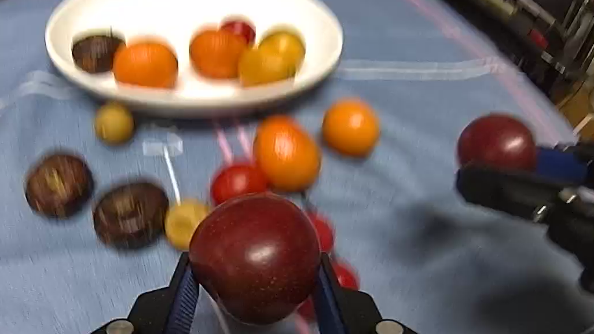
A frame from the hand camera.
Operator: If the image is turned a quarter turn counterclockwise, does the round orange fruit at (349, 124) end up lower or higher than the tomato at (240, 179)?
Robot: Higher
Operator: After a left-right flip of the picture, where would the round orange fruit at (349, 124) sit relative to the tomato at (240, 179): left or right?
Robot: Left
